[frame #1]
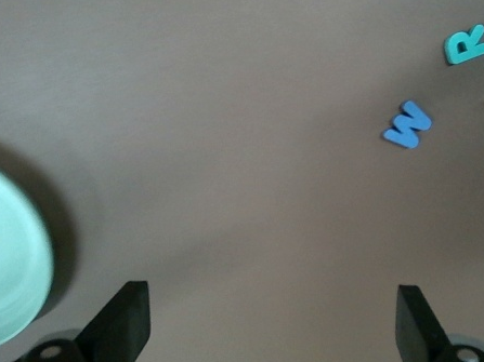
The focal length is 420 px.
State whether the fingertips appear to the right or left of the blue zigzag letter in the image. Left
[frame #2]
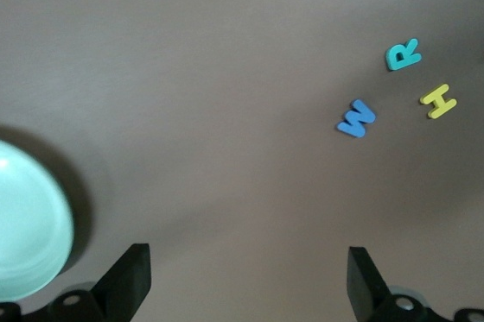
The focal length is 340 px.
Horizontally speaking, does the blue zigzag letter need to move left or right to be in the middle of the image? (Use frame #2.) Left
